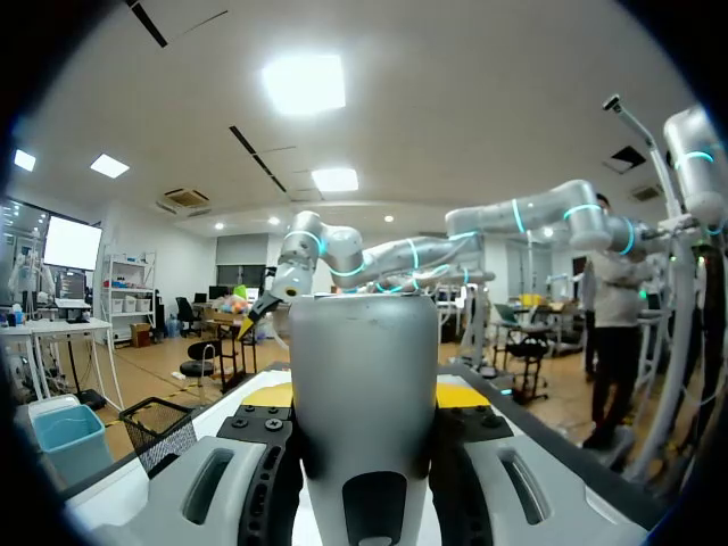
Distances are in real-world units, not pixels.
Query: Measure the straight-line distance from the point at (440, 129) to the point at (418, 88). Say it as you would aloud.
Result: Sixty-three centimetres.
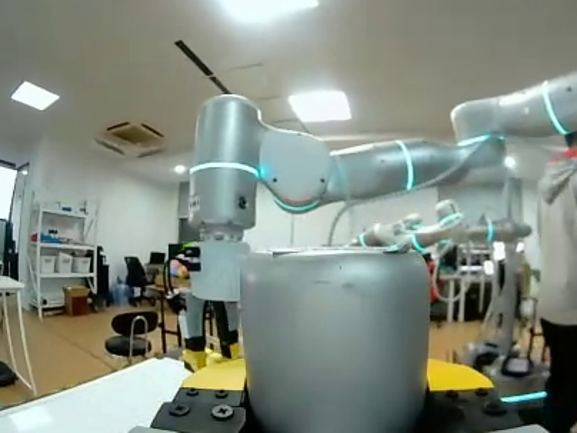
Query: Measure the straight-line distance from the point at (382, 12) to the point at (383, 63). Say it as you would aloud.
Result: Sixty-five centimetres.
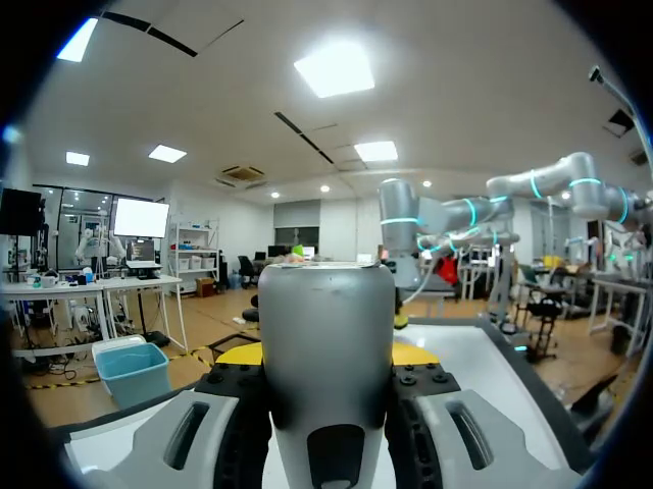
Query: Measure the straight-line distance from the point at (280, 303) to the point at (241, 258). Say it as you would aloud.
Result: Five hundred seventy-two centimetres.
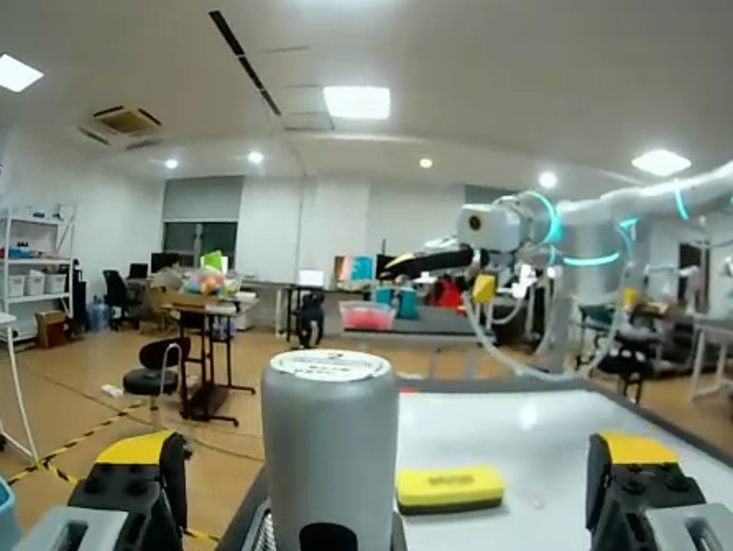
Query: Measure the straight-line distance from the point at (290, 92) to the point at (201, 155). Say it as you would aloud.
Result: Two hundred centimetres.
